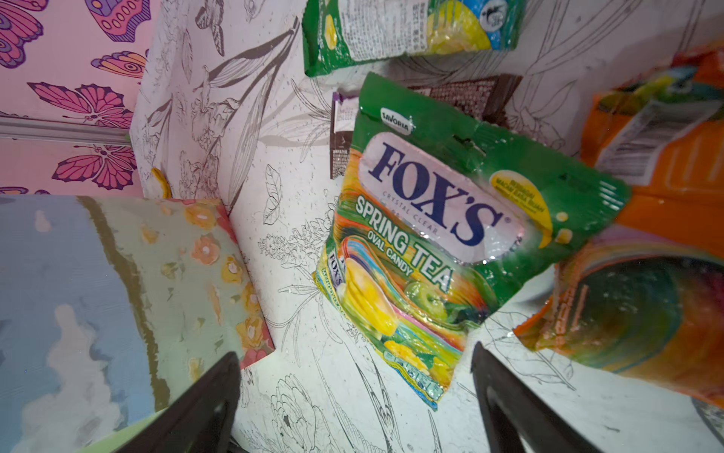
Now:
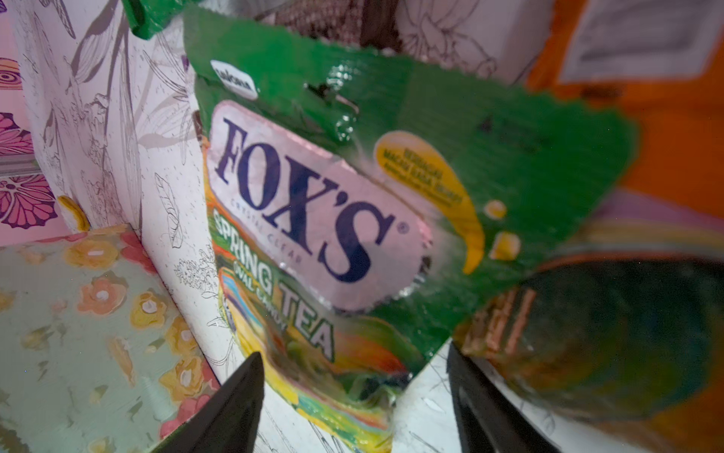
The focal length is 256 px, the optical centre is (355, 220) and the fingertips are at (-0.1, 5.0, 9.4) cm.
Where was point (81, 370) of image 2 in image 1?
[191, 301]
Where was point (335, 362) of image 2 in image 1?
[448, 294]
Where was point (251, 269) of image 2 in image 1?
[387, 236]
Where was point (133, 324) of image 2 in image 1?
[222, 278]
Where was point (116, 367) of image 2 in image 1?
[211, 307]
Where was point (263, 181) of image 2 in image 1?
[415, 184]
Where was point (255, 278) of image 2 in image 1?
[390, 242]
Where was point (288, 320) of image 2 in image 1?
[415, 268]
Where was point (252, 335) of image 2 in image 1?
[370, 282]
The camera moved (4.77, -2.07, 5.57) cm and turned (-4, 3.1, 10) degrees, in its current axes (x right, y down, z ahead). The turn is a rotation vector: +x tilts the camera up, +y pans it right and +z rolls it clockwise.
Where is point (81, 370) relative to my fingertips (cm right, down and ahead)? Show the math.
In image 1: (191, 301)
Lens distortion: small
Without the rotation = (191, 301) rotated by (4, -3.1, -10) degrees = (190, 313)
Disparity in x = 190 - 81 = 109 px
Pixels from centre = 190 - 355 = -165 px
Depth = (focal length * move right - pixels from centre * move ahead) / disparity = (256 * 4.77 - (-165) * 5.57) / 109 = (1221.12 - (-919.05)) / 109 = 2140.17 / 109 = 19.6 cm
Right of the camera: about -21.0 cm
Down from the camera: about 10.8 cm
From the fingertips = (right, down, depth) - fingertips = (-21.0, 10.8, 19.6) - (-0.1, 5.0, 9.4) = (-20.9, 5.8, 10.2) cm
Between the fingers? no
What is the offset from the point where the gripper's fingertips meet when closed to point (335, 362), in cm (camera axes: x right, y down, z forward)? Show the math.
In image 1: (448, 294)
Lens distortion: small
Without the rotation = (448, 294) rotated by (4, -3.1, -10) degrees = (441, 258)
Disparity in x = 441 - 335 = 106 px
Pixels from centre = 441 - 355 = 86 px
Depth = (focal length * move right - pixels from centre * move ahead) / disparity = (256 * 4.77 - 86 * 5.57) / 106 = (1221.12 - 479.02) / 106 = 742.1 / 106 = 7.0 cm
Right of the camera: about -0.5 cm
Down from the camera: about 3.6 cm
From the fingertips = (right, down, depth) - fingertips = (-0.5, 3.6, 7.0) - (-0.1, 5.0, 9.4) = (-0.4, -1.4, -2.4) cm
Between the fingers? no
